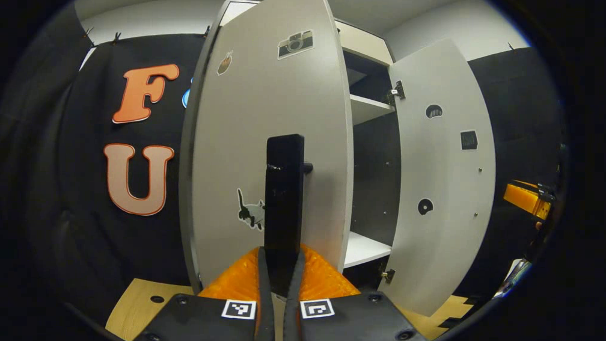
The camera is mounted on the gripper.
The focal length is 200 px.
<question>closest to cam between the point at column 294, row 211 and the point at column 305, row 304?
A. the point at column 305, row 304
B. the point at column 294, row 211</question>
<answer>A</answer>
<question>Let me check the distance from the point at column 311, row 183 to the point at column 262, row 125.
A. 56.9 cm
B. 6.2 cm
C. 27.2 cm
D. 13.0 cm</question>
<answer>B</answer>
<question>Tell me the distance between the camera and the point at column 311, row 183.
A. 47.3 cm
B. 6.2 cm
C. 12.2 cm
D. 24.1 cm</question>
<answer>C</answer>
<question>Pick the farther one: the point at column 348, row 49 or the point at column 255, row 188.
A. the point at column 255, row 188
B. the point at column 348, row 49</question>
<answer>B</answer>
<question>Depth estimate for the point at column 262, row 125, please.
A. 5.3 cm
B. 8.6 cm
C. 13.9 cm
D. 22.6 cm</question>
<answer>C</answer>
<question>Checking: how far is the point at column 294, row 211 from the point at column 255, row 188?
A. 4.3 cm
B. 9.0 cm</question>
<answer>A</answer>
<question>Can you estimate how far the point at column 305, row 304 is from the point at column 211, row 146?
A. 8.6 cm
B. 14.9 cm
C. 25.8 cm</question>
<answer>B</answer>
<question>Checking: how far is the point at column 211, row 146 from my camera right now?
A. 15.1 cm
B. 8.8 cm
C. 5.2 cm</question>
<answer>A</answer>
